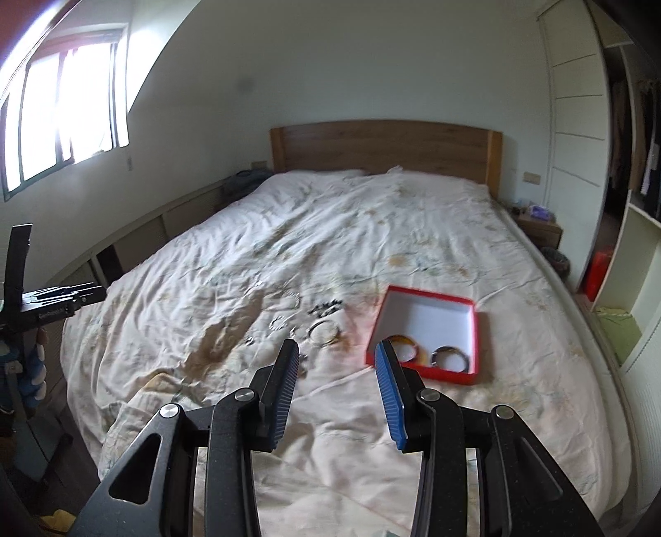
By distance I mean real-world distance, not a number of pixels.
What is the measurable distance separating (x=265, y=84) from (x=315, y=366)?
90.52 inches

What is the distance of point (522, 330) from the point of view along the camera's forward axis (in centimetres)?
45.0

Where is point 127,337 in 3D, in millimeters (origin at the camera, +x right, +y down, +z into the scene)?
(-554, 148, 492)

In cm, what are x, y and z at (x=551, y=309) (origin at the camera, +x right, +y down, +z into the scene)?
(55.3, 7.2, 48.0)

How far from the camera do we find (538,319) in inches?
18.25

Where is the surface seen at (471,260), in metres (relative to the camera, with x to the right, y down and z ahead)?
(0.438, -0.067, 0.743)

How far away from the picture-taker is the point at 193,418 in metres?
0.067

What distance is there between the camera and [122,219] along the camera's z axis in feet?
3.801

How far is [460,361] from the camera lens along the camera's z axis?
435 mm

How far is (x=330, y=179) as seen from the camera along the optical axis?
1.584 metres

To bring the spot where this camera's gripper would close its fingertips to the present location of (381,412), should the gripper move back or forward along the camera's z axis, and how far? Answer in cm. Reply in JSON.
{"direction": "forward", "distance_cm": 23.6}

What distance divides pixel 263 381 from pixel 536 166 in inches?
91.96

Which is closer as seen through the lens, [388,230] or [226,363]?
[226,363]

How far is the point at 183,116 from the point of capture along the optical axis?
137.0 centimetres

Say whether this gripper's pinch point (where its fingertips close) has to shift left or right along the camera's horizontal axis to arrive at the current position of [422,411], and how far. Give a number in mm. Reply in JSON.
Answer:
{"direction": "right", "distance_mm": 28}

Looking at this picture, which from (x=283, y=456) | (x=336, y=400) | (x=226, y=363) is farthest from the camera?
(x=226, y=363)

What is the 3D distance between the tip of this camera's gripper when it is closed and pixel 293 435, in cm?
30.4

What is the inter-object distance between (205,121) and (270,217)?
133.7 centimetres

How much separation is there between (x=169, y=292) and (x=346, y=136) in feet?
5.587

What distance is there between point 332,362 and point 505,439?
43.0cm

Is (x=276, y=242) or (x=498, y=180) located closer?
(x=276, y=242)

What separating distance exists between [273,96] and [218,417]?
7.797 ft

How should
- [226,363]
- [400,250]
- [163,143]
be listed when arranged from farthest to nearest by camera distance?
[163,143]
[400,250]
[226,363]

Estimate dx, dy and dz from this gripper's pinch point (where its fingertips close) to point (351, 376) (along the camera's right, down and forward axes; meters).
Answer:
(0.025, 0.136, 0.309)

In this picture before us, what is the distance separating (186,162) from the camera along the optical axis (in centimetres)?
155.8

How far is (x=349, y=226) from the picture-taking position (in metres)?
1.009

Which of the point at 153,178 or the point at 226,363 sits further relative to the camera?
the point at 153,178
